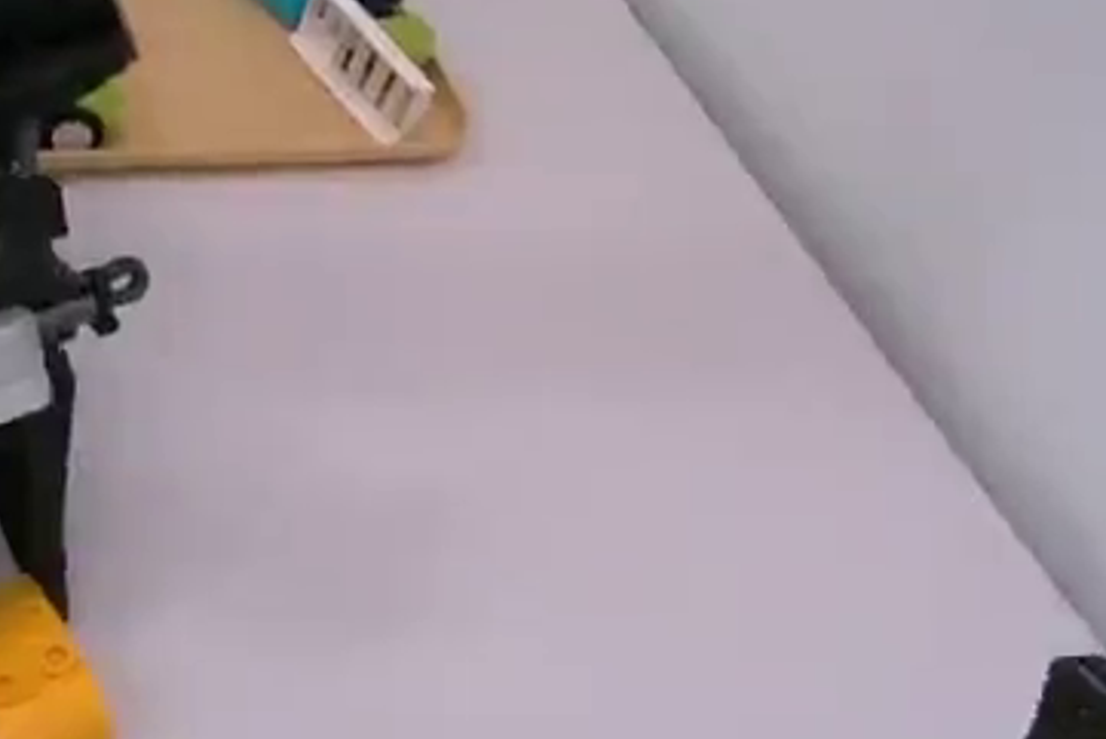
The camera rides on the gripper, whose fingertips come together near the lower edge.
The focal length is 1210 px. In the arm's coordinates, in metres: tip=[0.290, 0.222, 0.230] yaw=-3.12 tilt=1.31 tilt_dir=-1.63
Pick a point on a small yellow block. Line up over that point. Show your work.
Small yellow block: at (29, 688)
Where the gripper would land: below the picture
Gap right in the picture ≈ -0.057 m
Gap up in the picture ≈ 0.129 m
Picture right, in the arm's axes = (cos(yaw), sin(yaw)) = (cos(-3.12), sin(-3.12)) = (-1.000, -0.022)
Picture up, in the arm's axes = (-sin(yaw), cos(yaw)) = (0.022, -1.000)
Move = gap right × picture right + gap up × picture up = -0.057 × (-1.000, -0.022) + 0.129 × (0.022, -1.000) = (0.060, -0.128) m
New position = tip + move = (0.290, 0.222) + (0.060, -0.128) = (0.350, 0.094) m
Length of the move = √(0.060² + (-0.128)²) = 0.141 m
Lined up before the move (within 0.02 m)? 0.141 ≥ 0.02, so no
